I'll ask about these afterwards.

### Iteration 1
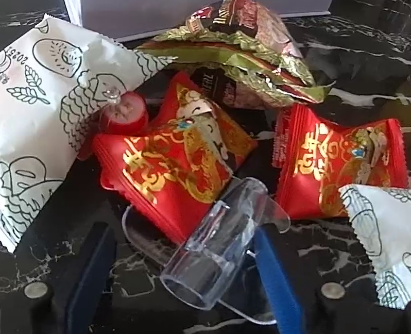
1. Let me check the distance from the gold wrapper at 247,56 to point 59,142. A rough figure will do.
9 cm.
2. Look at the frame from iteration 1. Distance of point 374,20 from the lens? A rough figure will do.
28 cm.
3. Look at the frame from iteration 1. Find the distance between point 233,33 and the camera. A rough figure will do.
14 cm.

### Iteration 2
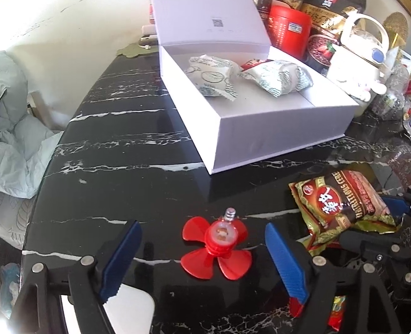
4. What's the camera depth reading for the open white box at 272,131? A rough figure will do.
16 cm.

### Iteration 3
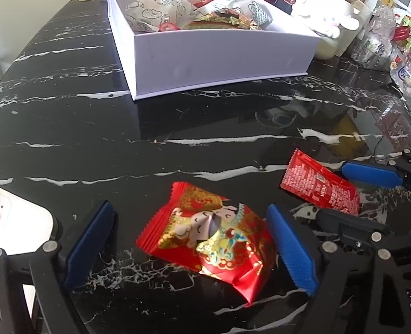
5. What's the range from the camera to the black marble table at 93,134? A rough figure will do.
14 cm.
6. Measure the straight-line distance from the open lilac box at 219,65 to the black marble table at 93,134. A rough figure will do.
12 cm.
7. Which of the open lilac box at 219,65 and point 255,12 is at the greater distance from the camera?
Point 255,12.

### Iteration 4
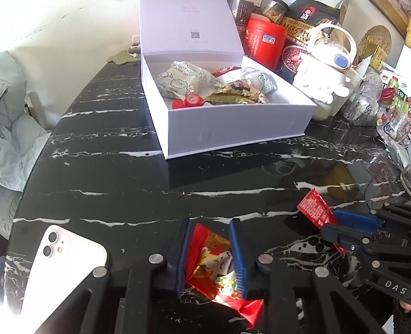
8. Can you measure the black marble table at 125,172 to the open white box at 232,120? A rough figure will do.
13 cm.
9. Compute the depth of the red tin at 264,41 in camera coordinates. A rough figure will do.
35 cm.
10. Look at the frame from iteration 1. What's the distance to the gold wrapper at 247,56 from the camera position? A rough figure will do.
14 cm.
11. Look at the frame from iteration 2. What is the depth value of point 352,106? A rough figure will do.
18 cm.
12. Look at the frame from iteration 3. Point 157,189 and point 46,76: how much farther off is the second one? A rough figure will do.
3 cm.
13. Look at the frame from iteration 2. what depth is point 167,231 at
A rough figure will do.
14 cm.
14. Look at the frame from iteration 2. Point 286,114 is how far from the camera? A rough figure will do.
15 cm.
